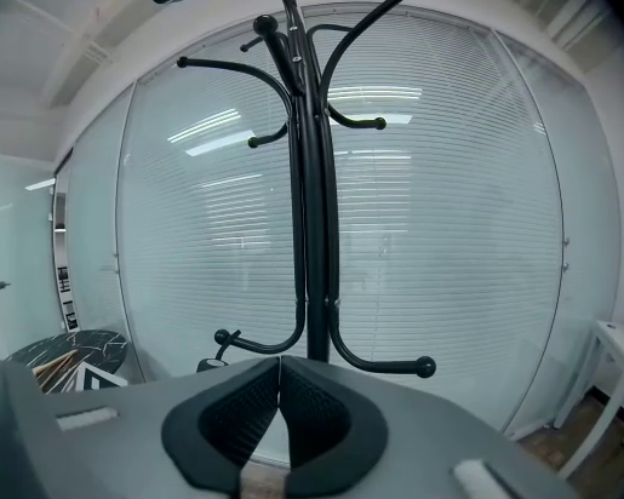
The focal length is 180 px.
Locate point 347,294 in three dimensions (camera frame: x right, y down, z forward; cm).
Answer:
(11.7, 14.6, 58.6)

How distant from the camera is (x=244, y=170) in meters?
0.62

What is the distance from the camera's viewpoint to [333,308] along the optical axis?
0.771ft

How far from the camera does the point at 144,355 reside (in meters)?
0.72

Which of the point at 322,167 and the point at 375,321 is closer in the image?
the point at 322,167

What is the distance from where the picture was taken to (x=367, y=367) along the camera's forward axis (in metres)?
0.19

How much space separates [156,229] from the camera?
684 mm

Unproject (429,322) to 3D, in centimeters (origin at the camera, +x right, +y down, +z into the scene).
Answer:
(40.0, 23.2, 54.2)

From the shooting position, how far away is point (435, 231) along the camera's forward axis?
54.0 cm

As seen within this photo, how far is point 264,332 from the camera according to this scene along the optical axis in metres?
0.62

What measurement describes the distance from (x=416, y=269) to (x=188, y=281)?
0.86 m

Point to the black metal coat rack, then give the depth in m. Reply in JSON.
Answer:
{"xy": [316, 205], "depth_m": 0.228}

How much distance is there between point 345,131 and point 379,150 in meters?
0.13

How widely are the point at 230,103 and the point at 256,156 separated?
314 mm

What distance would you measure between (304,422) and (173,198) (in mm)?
909

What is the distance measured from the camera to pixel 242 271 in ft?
2.07

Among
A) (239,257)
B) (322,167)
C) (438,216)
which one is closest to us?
(322,167)

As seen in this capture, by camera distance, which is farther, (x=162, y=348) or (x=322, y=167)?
(x=162, y=348)
